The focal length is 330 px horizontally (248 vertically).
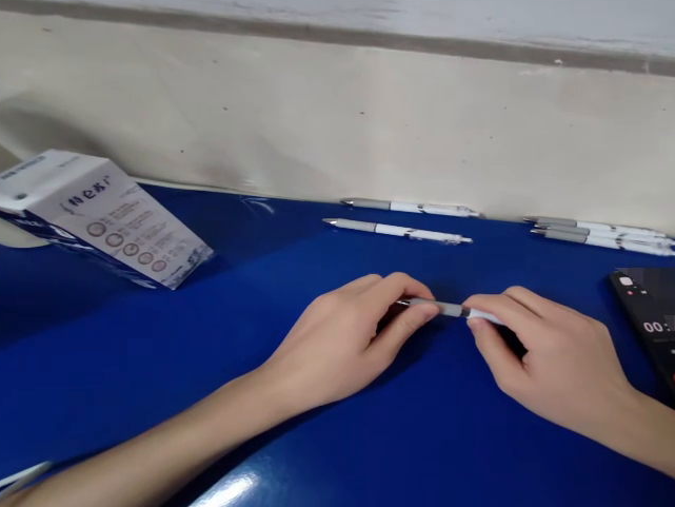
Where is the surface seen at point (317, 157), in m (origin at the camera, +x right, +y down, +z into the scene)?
(-0.016, -0.118, 0.321)

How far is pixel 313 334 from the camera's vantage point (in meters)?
0.215

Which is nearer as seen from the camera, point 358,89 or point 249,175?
point 358,89

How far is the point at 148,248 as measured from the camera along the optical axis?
0.285m

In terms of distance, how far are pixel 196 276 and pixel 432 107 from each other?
0.270 metres

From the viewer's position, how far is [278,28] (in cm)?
22.0

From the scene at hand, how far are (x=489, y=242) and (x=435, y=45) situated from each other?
20.9cm

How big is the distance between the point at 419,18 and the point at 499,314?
0.249m

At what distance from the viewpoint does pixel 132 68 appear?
27.9cm

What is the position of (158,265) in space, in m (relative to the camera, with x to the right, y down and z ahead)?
(-0.126, 0.011, 0.296)

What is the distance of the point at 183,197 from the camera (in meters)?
0.405

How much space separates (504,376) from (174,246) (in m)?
0.272

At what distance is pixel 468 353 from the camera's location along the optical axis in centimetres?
21.6

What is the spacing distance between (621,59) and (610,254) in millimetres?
213

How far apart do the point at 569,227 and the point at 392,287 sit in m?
0.215

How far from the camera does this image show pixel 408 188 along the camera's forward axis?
0.324m

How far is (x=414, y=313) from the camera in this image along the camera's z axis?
0.223 metres

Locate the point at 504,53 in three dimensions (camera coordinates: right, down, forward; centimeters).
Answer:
(10.1, -16.7, 18.1)

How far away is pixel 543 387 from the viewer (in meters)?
0.174
